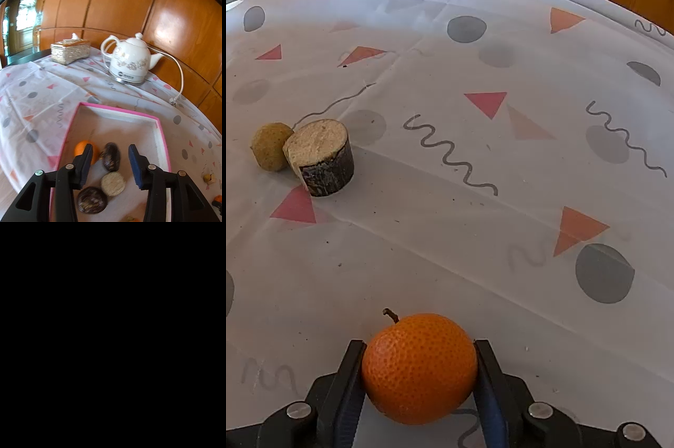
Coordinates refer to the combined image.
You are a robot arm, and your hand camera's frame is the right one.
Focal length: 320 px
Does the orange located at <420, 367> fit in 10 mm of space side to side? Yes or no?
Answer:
No.
